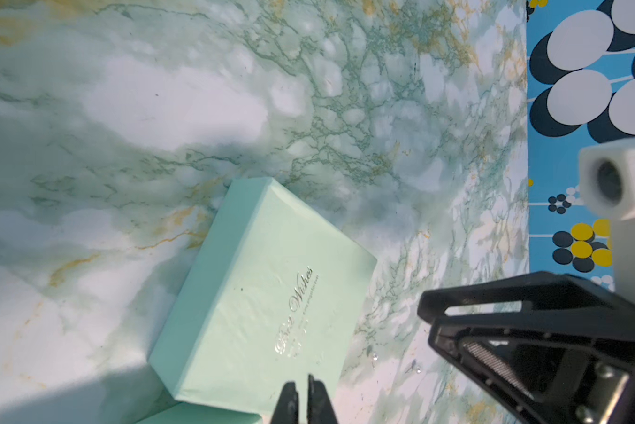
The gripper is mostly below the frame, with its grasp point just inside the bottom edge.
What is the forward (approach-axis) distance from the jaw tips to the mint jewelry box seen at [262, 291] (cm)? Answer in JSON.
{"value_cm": 5.1}
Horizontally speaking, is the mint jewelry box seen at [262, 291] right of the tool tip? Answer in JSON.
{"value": false}
